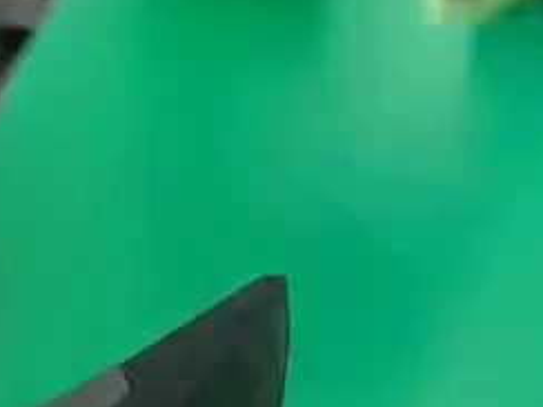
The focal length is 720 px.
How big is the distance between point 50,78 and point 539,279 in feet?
0.757

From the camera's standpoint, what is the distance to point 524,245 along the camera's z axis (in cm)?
29.1

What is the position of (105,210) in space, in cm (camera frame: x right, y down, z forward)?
(-6.4, 0.2, 30.0)

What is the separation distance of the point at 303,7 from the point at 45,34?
0.124 m

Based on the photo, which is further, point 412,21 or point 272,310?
point 412,21

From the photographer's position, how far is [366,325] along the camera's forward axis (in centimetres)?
27.2

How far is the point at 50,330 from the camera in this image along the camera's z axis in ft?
0.894

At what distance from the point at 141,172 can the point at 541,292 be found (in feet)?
0.564

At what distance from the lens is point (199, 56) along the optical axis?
13.74 inches

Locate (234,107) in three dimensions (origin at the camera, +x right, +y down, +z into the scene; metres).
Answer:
(-0.015, -0.043, 0.332)

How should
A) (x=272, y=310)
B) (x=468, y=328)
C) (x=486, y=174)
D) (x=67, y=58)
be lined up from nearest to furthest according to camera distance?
(x=272, y=310)
(x=468, y=328)
(x=486, y=174)
(x=67, y=58)

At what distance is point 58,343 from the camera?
0.270 metres

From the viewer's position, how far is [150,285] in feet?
0.926

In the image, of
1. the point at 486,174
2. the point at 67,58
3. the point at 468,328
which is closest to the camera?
the point at 468,328

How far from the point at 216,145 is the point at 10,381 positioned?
0.121 metres

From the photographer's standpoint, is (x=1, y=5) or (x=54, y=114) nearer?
(x=54, y=114)

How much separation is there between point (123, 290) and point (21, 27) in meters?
0.150

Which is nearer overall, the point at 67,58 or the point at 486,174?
the point at 486,174

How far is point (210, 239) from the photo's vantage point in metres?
0.293

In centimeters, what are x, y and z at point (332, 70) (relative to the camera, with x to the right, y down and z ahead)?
(3.0, -6.5, 34.7)

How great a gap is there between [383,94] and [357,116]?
19 millimetres

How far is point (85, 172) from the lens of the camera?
1.019 ft

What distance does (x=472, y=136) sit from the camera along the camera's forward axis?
32.5 cm
